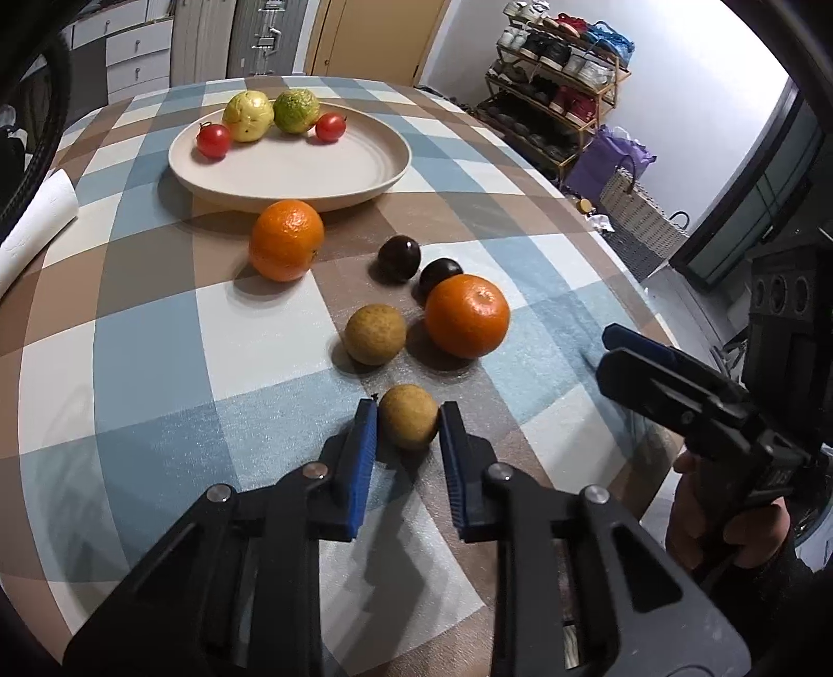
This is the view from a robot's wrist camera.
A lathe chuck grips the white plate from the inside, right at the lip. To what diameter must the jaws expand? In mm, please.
~178 mm
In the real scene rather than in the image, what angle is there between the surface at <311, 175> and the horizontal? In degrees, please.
~1 deg
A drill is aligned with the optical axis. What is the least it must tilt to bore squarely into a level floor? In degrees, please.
~38 deg
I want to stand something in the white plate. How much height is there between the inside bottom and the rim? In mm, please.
~25 mm
